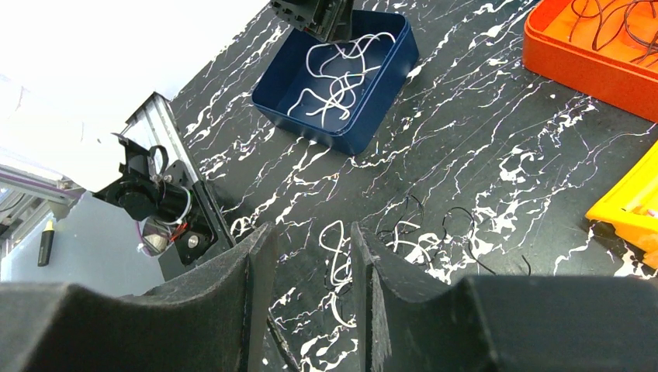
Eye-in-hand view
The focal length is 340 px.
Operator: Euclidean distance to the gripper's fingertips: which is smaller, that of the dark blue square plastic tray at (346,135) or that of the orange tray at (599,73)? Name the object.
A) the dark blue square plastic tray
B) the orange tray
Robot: A
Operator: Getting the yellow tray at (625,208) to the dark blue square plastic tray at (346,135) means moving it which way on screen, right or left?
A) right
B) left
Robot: B
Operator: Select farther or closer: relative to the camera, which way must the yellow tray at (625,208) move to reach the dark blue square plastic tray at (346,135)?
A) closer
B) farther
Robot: B
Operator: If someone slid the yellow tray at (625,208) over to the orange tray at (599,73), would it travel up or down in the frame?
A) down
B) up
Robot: B
